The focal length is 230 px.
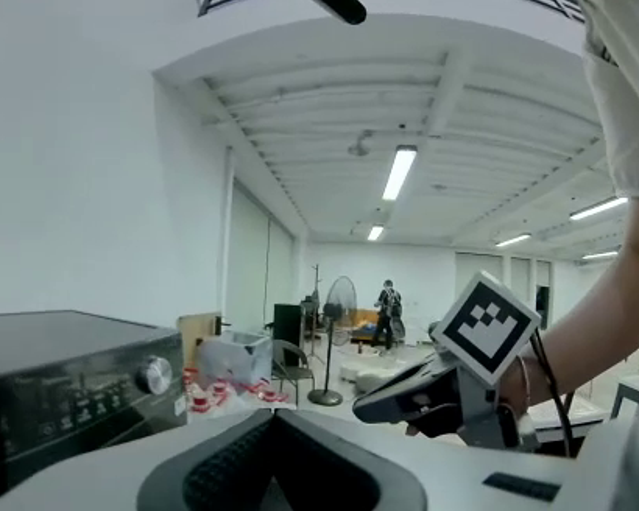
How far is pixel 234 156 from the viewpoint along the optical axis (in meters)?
2.569

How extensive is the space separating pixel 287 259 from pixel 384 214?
7.292 feet

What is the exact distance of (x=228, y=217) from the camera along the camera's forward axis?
2.248m

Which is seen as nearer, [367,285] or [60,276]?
[60,276]

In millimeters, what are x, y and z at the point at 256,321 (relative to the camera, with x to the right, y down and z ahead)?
(-975, 1036, 3468)

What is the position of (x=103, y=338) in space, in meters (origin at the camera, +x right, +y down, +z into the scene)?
(-0.341, 0.125, 0.260)

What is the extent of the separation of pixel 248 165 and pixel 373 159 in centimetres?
158.2

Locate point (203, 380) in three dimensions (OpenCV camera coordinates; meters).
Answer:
(-0.918, 1.013, 1.562)

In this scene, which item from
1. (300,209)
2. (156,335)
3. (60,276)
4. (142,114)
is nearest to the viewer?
(156,335)

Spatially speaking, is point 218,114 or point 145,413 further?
point 218,114

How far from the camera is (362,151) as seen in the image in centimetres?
226.5

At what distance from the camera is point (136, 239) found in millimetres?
1164

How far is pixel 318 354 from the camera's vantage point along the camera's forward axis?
386.5cm

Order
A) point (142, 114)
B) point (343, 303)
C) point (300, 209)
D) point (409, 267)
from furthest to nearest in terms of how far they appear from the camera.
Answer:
point (409, 267), point (300, 209), point (343, 303), point (142, 114)

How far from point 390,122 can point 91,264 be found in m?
2.767

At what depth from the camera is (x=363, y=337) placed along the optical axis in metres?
4.866

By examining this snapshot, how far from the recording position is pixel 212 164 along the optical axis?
202.9 centimetres

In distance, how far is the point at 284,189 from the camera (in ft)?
12.996

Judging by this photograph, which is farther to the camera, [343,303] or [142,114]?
[343,303]

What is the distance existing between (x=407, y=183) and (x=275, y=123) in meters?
2.059

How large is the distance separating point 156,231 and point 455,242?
6.273 meters

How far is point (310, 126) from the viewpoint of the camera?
248.1cm

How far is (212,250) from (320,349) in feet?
9.694
